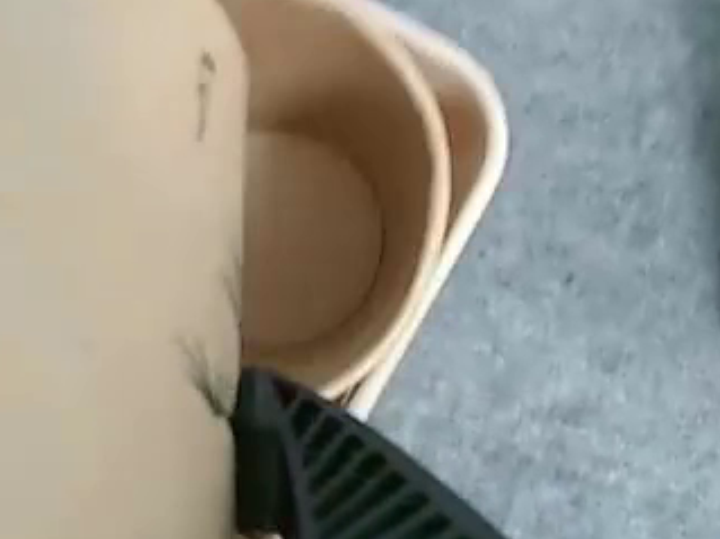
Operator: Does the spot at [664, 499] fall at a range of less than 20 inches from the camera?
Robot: Yes
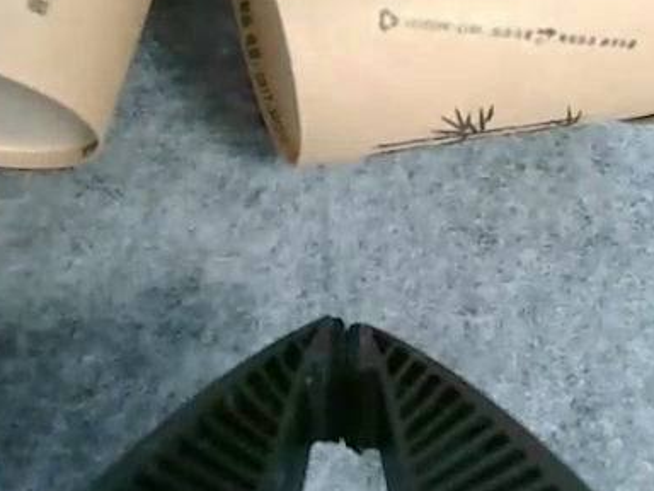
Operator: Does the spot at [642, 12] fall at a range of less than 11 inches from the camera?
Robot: Yes
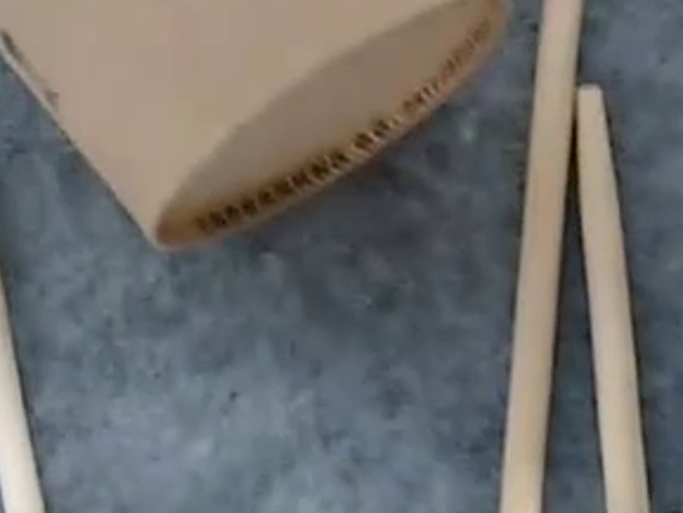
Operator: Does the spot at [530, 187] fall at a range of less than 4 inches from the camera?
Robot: No
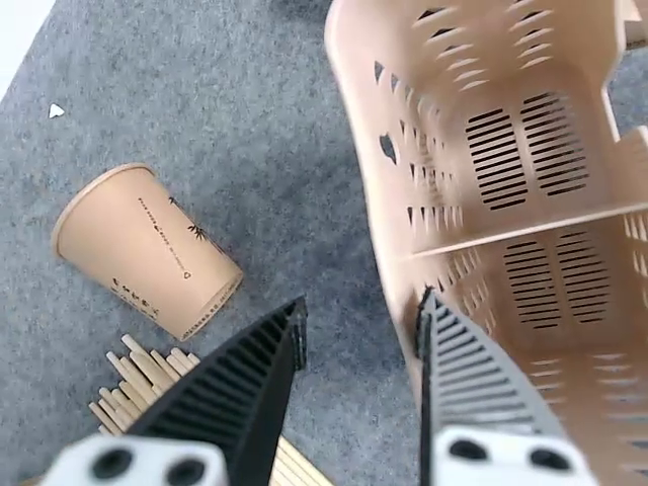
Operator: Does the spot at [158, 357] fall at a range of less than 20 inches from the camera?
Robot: Yes
